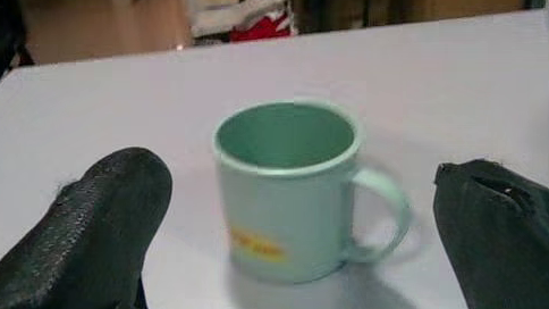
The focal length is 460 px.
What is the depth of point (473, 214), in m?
0.09
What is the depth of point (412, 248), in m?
0.29
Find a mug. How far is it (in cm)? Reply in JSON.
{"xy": [292, 186], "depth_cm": 22.8}
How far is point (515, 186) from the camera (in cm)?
7.7
